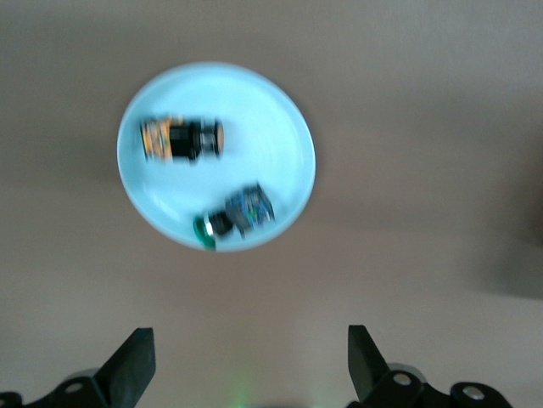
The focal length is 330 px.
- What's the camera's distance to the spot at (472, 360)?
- Approximately 51.1 centimeters.
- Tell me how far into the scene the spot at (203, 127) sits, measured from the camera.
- Approximately 28.2 centimeters.
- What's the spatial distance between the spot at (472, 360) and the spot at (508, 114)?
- Approximately 39.2 centimeters.
